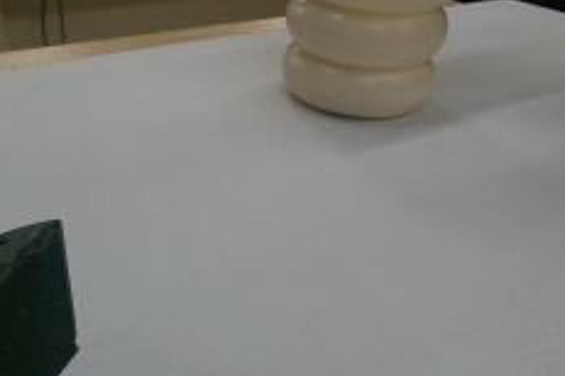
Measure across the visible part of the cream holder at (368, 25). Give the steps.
True size ~ 9.9 cm
Edges: (286, 20), (447, 34)
Size in the image = sqrt((447 - 286)**2 + (34 - 20)**2) = 162 px
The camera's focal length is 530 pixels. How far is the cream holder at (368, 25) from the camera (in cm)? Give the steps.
Depth = focal length * true size / size in the image = 530 * 9.9 / 162 = 32.4 cm
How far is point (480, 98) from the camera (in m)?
0.385
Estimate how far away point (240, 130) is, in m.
0.320
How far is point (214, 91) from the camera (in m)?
0.367
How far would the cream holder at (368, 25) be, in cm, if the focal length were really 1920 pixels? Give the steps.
Depth = focal length * true size / size in the image = 1920 * 9.9 / 162 = 117.3 cm
